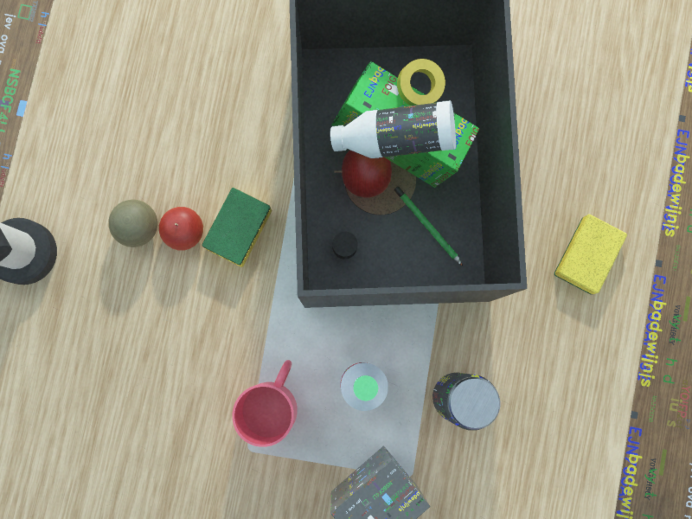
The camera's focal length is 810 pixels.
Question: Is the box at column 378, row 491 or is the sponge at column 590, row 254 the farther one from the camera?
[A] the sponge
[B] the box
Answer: [A]

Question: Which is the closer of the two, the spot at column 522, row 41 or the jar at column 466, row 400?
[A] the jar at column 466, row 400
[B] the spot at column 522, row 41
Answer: [A]

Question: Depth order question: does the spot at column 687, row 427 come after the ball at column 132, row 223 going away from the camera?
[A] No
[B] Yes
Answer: [B]

